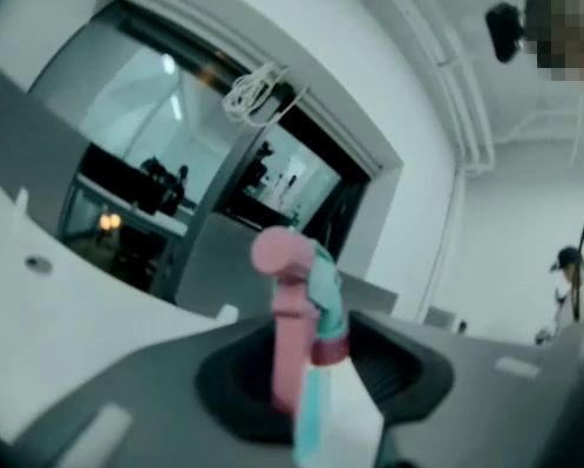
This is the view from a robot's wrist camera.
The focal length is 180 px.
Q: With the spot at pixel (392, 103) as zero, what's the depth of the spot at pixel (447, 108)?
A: The difference in camera distance, the spot at pixel (447, 108) minus the spot at pixel (392, 103), is 289mm.
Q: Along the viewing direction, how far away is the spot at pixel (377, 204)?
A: The range from the camera to the spot at pixel (377, 204) is 975mm.
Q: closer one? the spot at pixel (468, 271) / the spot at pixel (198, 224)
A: In the depth comparison of the spot at pixel (468, 271) and the spot at pixel (198, 224), the closer one is the spot at pixel (198, 224).
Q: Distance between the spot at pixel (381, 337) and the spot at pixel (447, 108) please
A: The real-world distance between the spot at pixel (381, 337) and the spot at pixel (447, 108) is approximately 2226mm.
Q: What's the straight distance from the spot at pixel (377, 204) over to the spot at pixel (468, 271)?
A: The spot at pixel (377, 204) and the spot at pixel (468, 271) are 1476mm apart.
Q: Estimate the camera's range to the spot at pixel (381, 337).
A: The distance from the camera to the spot at pixel (381, 337) is 73mm.
